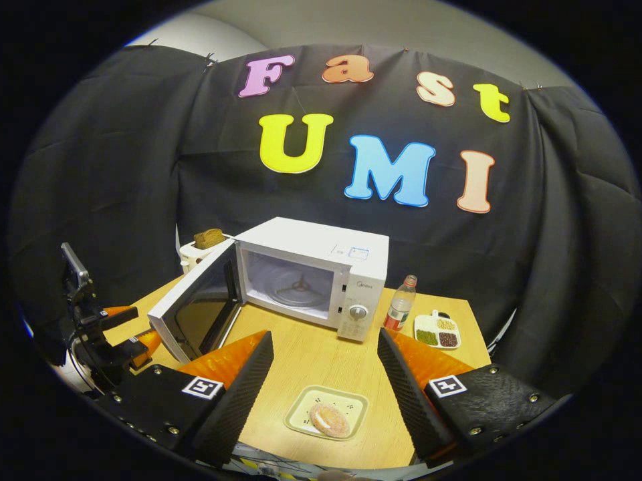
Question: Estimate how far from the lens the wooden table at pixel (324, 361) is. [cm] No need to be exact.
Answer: 43

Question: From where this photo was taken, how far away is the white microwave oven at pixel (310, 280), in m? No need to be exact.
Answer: 0.58

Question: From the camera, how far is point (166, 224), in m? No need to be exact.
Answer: 0.85

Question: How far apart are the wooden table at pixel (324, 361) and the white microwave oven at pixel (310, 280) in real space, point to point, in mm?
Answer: 248

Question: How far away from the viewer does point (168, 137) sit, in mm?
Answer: 764

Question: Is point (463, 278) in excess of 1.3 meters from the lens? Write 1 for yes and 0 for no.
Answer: 0

